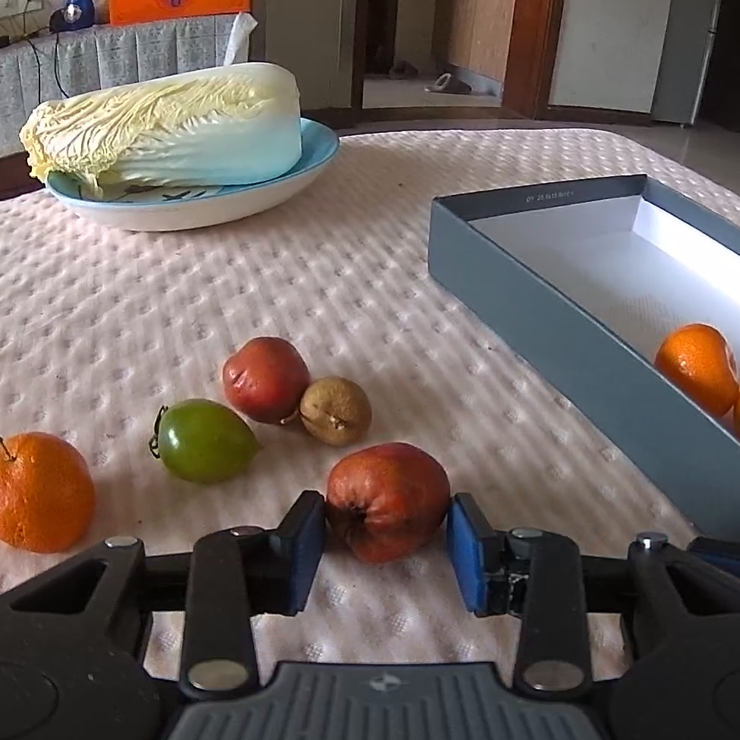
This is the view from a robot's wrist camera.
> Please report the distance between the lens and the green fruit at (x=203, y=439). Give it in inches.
6.6 in.
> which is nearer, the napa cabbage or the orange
The orange.
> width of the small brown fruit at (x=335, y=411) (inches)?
1.0 in.
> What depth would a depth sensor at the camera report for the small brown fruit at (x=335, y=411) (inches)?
7.3 in.
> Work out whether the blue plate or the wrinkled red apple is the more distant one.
The blue plate.
